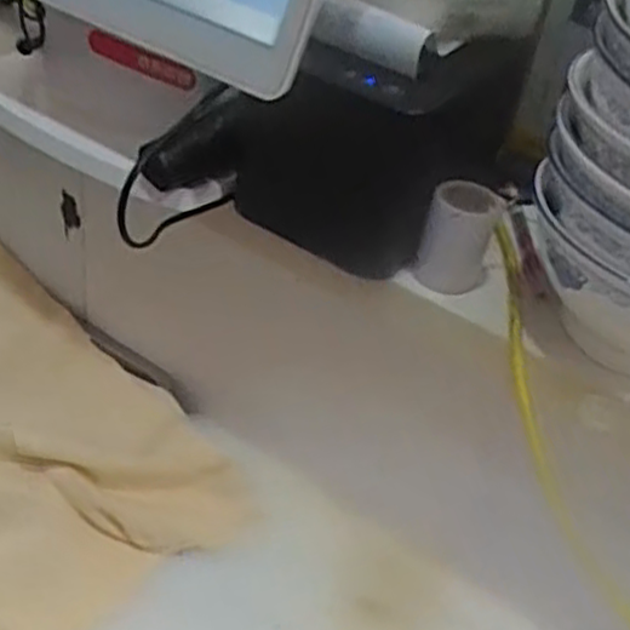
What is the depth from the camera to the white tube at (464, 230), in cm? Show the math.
Opposite edges: (475, 182), (441, 294)
True size across the line of sight ≈ 7.7 cm
Size in the image = sqrt((475 - 441)^2 + (294 - 182)^2) = 117 px
Focal length ≈ 850 px
Depth = focal length * true size / size in the image = 850 * 7.7 / 117 = 55.9 cm
